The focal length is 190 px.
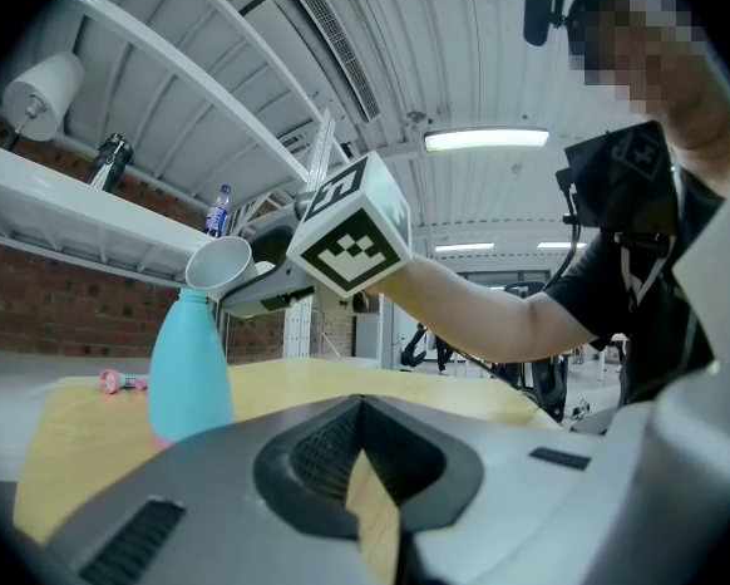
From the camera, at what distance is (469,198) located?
267.2 cm

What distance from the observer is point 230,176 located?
0.638 metres

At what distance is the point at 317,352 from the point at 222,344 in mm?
954

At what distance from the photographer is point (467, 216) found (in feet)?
10.300

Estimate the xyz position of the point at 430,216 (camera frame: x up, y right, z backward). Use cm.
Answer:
(142.0, 121.6, -329.4)

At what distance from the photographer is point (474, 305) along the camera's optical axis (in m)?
0.207

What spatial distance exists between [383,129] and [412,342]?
2.960 meters

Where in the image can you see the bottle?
[188, 364]

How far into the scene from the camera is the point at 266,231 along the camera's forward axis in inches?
8.53

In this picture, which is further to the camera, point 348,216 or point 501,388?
point 501,388

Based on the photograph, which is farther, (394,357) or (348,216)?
(394,357)

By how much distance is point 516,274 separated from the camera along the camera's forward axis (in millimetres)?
4452

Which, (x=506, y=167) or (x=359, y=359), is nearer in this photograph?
(x=359, y=359)

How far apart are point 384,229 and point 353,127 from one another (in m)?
1.924

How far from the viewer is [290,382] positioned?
13.74 inches

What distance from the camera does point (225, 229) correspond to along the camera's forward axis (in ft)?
2.893

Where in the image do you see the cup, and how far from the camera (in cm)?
(220, 265), 19.5 cm

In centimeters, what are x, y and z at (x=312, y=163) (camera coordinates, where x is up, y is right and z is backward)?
(55.0, -22.0, -70.9)

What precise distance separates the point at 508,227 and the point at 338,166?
11.663ft
